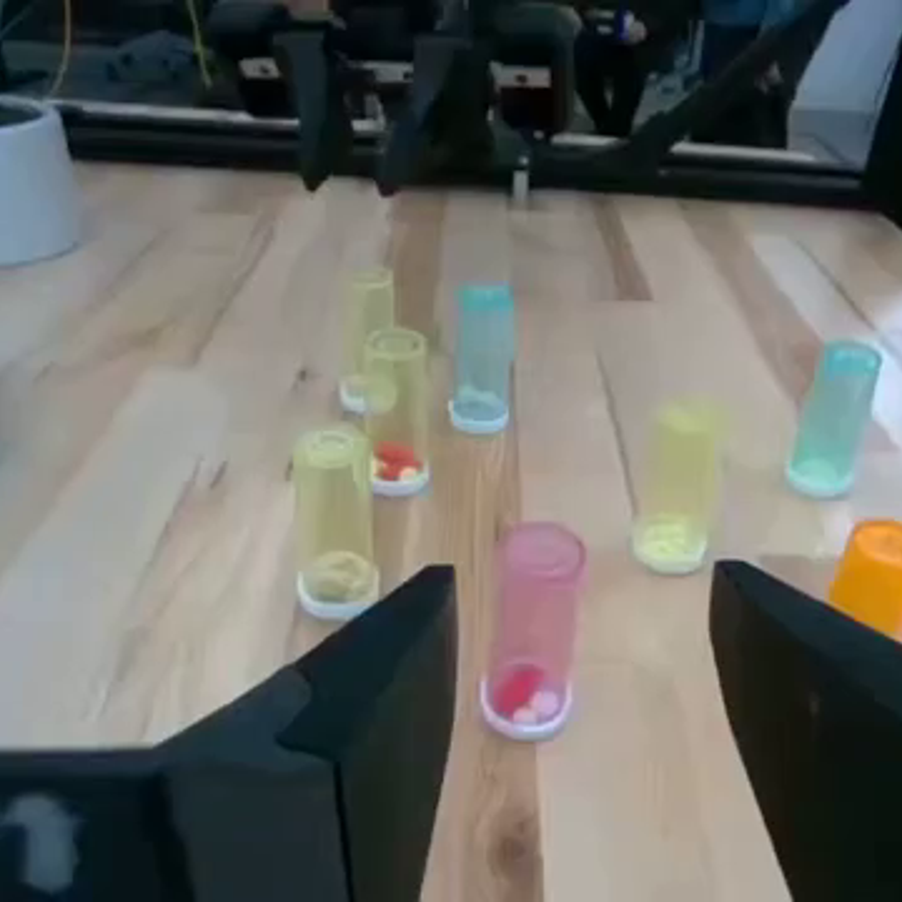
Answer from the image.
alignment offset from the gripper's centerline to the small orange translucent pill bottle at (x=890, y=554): 3.5 in right and 1.7 in down.
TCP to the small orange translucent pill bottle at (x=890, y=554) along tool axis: 3.8 in.
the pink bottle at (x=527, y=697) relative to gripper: 0.3 in left, 3.4 in down and 3.8 in forward.
